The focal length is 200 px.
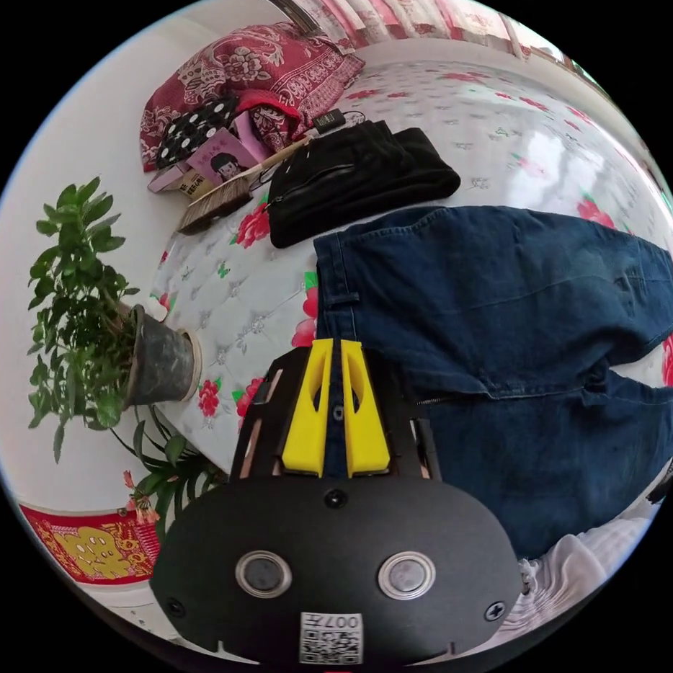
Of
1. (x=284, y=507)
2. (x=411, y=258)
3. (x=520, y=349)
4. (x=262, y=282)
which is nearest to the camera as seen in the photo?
(x=284, y=507)

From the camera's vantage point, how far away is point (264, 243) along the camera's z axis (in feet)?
1.384

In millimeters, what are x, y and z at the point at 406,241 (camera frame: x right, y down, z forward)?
(101, -139, 269)

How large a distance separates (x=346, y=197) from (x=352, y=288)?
0.589 feet

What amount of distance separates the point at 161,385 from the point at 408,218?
0.560m

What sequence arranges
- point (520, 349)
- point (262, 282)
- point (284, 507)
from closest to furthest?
point (284, 507) → point (520, 349) → point (262, 282)

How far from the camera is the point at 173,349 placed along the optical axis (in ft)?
1.174

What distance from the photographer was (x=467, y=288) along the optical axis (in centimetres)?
22.7

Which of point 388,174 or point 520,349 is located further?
point 388,174

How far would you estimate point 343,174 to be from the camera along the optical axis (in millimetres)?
315

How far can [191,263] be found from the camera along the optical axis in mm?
581

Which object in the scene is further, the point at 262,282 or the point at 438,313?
the point at 262,282

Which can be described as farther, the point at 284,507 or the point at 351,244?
the point at 351,244

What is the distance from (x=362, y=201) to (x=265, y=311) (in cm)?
27.0

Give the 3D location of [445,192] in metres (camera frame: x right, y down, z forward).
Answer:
(0.187, -0.251, 0.267)

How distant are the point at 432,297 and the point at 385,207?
195mm

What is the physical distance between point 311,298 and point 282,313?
0.208 feet

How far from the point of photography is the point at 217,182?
0.545 m

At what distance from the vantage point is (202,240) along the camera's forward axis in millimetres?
585

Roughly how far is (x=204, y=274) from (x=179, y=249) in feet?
1.241

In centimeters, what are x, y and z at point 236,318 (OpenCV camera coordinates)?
(-21.6, -4.1, 40.8)

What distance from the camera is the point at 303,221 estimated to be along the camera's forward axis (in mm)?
338

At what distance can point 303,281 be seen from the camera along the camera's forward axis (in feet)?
1.152
